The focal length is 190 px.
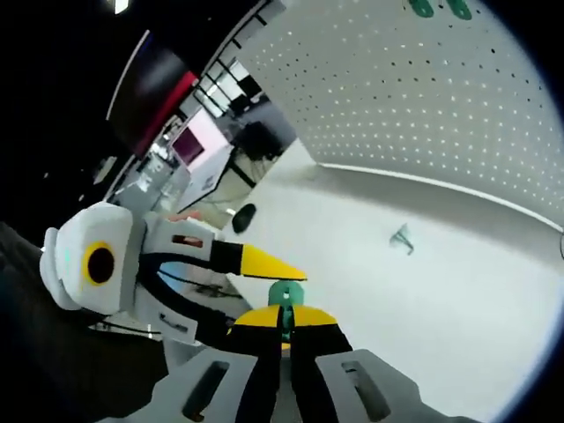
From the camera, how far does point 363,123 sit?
11.31 inches

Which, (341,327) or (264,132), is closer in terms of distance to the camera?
(341,327)

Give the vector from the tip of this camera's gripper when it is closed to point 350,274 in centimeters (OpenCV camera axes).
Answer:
(9.6, 3.8, 15.9)

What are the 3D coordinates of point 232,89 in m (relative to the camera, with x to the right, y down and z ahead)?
(-1.524, -3.691, 4.274)

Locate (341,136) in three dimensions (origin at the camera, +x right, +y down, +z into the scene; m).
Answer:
(0.118, -0.172, 0.354)

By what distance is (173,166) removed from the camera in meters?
4.230

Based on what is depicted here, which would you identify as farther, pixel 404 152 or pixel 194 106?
pixel 194 106

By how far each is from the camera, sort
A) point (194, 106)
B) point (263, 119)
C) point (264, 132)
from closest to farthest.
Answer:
point (263, 119) < point (264, 132) < point (194, 106)

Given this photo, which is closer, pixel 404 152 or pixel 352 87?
pixel 352 87

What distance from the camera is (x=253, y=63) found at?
0.953 feet

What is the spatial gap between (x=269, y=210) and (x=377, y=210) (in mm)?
298

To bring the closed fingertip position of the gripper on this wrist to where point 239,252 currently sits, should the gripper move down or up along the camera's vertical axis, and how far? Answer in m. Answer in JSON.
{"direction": "up", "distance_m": 0.033}

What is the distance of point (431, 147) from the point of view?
22.1 centimetres

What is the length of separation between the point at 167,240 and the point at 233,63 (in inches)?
210.68

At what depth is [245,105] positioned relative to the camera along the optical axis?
2392 mm

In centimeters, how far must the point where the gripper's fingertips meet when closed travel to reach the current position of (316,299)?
19.0

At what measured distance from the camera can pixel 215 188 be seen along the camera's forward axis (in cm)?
62.2

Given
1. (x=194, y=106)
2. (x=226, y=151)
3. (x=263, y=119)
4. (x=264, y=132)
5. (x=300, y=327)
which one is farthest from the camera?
(x=194, y=106)

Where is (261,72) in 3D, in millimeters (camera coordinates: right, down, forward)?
(-51, -309, 307)

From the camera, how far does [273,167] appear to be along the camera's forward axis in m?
0.664

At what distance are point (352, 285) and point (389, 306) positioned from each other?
7.3cm

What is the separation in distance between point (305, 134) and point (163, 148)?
5514 mm

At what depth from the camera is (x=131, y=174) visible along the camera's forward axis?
4089 millimetres

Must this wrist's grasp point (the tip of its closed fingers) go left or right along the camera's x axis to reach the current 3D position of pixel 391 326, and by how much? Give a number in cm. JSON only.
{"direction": "right", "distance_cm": 13.7}

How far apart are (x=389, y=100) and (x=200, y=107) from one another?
2.408ft

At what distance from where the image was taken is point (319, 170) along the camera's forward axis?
19.52 inches

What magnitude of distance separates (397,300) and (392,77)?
31.7 centimetres
